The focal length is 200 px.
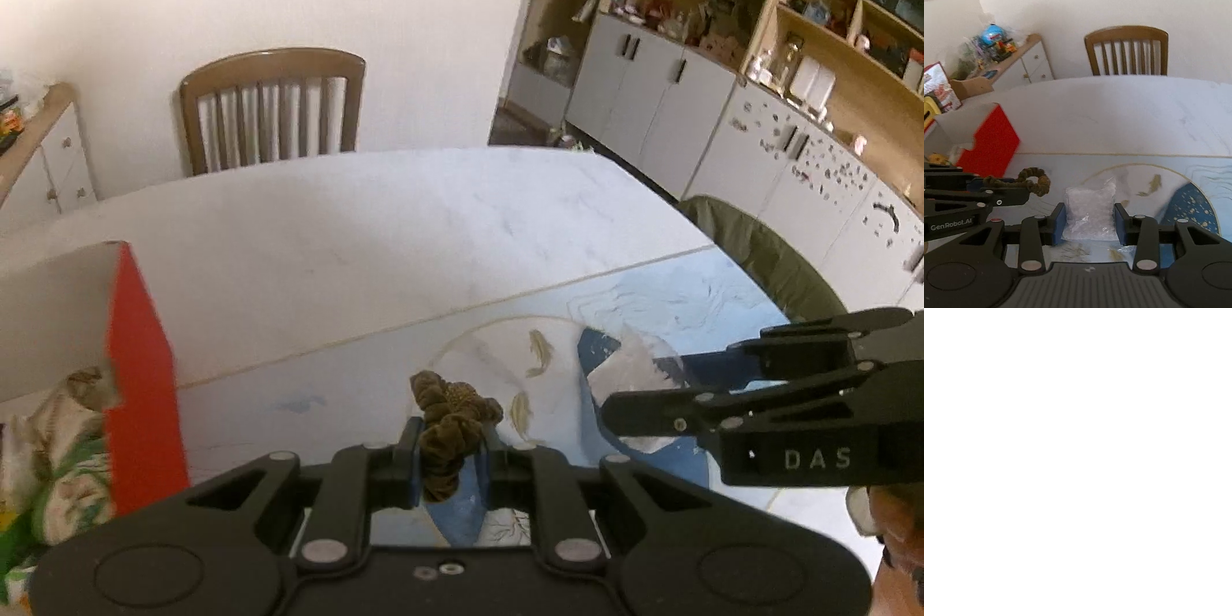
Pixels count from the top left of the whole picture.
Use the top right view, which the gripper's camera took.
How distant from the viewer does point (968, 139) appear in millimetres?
474

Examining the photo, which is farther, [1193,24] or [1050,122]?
[1193,24]

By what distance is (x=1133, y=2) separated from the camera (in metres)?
0.802

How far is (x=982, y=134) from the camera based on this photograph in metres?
0.317

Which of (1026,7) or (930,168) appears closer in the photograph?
(930,168)

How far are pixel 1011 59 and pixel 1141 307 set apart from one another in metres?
1.035

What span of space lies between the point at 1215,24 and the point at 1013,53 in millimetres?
1155

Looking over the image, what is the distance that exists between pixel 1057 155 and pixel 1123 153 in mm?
125

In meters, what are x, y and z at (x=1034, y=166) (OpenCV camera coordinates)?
(-0.083, 0.024, 0.372)

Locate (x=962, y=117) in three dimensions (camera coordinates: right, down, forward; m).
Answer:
(-0.283, -0.090, 0.418)

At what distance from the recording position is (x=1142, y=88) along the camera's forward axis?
18.19 inches

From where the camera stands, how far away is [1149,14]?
0.835 meters

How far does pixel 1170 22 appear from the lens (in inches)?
32.81

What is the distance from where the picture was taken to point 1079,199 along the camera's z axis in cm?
13.7

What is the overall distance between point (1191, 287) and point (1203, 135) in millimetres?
362

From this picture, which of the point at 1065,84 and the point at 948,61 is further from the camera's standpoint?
the point at 948,61

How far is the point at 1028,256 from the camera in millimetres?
61
